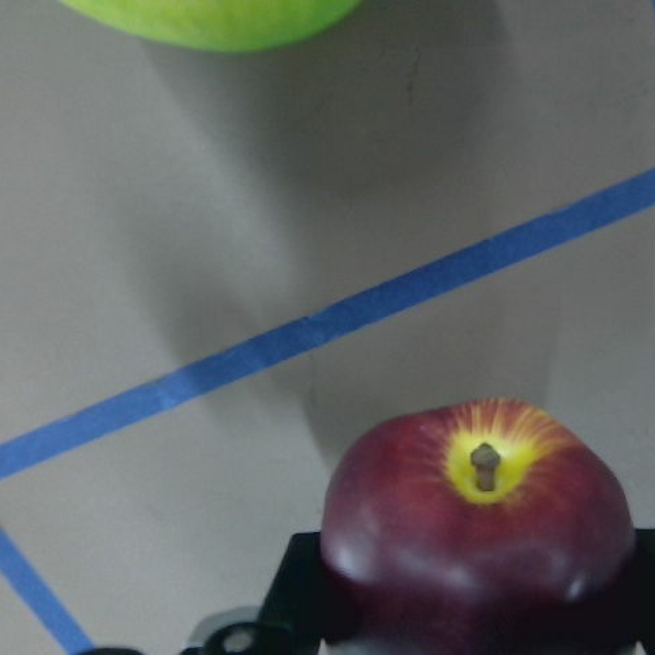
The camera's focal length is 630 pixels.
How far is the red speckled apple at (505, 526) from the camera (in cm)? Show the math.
Actual size ~ 6.8 cm
Opposite edges: (322, 526), (632, 526)
Apparent size = 632 - 322 = 310 px
Distance = focal length * actual size / apparent size = 630 * 6.8 / 310 = 13.8 cm
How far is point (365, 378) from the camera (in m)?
0.184
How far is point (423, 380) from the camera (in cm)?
18.6
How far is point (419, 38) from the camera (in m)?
0.155
